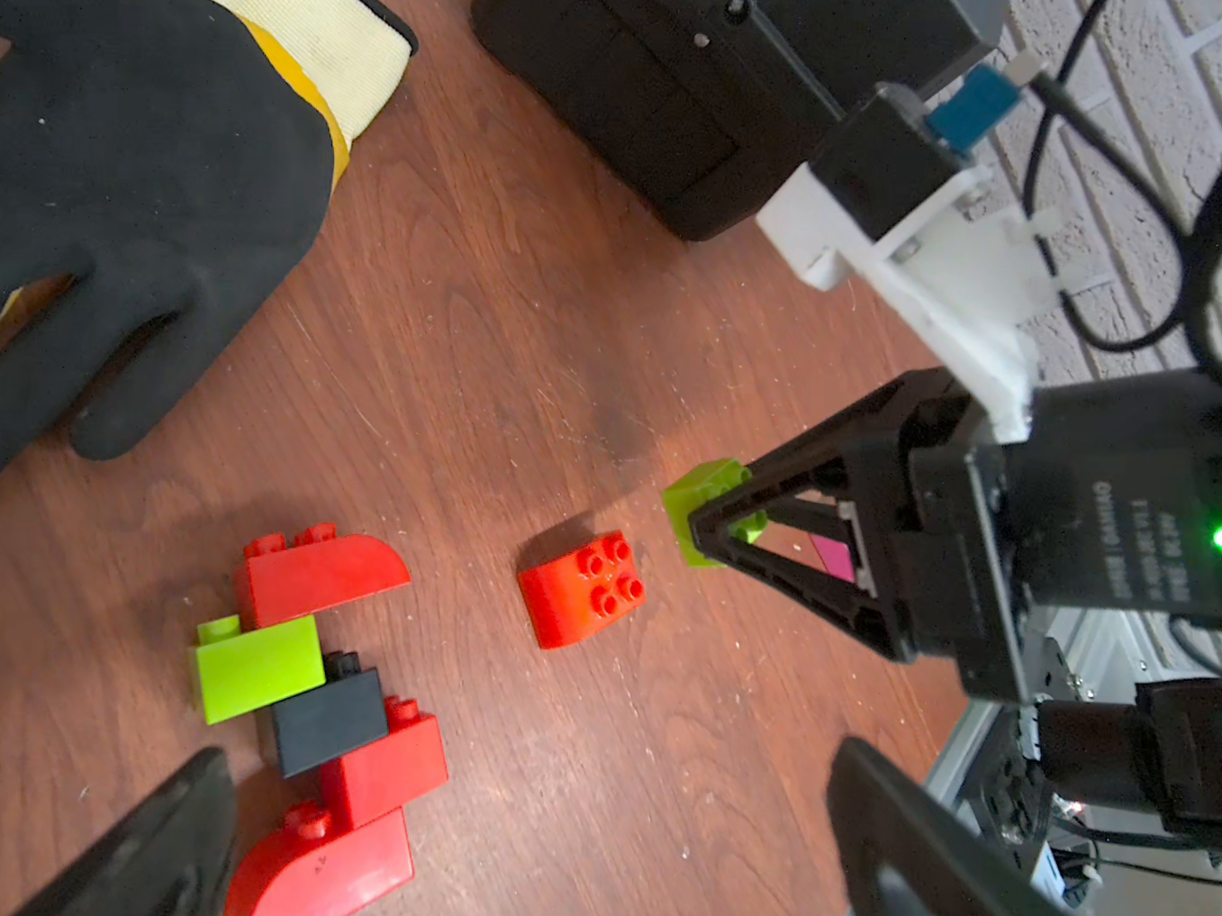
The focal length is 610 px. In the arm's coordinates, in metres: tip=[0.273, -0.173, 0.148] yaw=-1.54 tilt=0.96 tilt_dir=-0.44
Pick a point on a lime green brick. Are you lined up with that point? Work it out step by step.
Lime green brick: at (258, 666)
Where the gripper would land if lowered straight down: (346, 711)
Error right in the image ≈ -0.027 m
Error up in the image ≈ 0.012 m
Image right, in the arm's axes = (cos(yaw), sin(yaw)) = (cos(-1.54), sin(-1.54)) = (0.031, -1.000)
Image up, in the arm's axes = (-sin(yaw), cos(yaw)) = (1.000, 0.031)
Move = error right * image right + error up * image up = -0.027 * (0.031, -1.000) + 0.012 * (1.000, 0.031) = (0.011, 0.027) m
Target = tip + move = (0.273, -0.173) + (0.011, 0.027) = (0.284, -0.146) m
Length of the move = sqrt(0.011^2 + 0.027^2) = 0.029 m
Lined up (within 0.02 m)? 0.029 >= 0.02, so no
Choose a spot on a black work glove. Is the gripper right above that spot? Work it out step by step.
Black work glove: at (139, 159)
Where the gripper would land if lowered straight down: (346, 711)
Error right in the image ≈ -0.083 m
Error up in the image ≈ 0.163 m
Image right, in the arm's axes = (cos(yaw), sin(yaw)) = (cos(-1.54), sin(-1.54)) = (0.031, -1.000)
Image up, in the arm's axes = (-sin(yaw), cos(yaw)) = (1.000, 0.031)
Move = error right * image right + error up * image up = -0.083 * (0.031, -1.000) + 0.163 * (1.000, 0.031) = (0.160, 0.088) m
Target = tip + move = (0.273, -0.173) + (0.160, 0.088) = (0.433, -0.085) m
Length of the move = sqrt(0.160^2 + 0.088^2) = 0.183 m
Lined up (within 0.02 m)? 0.183 >= 0.02, so no
